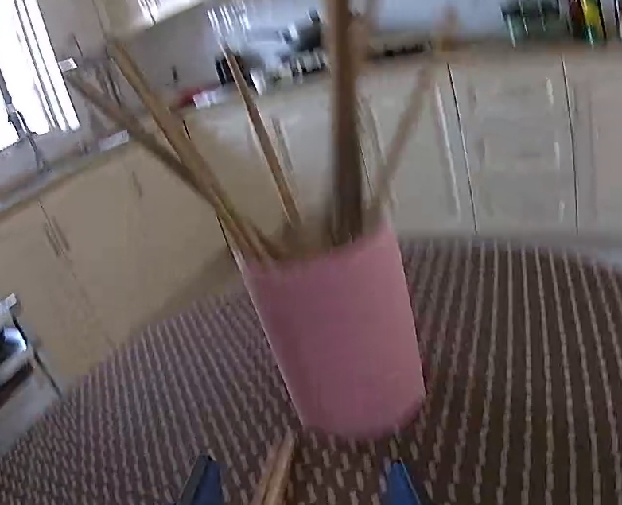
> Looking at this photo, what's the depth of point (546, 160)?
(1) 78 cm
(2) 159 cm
2
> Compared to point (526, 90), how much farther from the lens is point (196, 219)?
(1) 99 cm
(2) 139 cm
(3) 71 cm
3
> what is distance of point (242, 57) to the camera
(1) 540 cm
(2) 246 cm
2
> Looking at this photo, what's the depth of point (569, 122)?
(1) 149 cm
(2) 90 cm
1
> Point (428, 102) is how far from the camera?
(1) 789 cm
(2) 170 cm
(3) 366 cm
2
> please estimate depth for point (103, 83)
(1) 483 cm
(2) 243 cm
2
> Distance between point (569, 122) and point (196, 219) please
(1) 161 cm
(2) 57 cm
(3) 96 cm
1
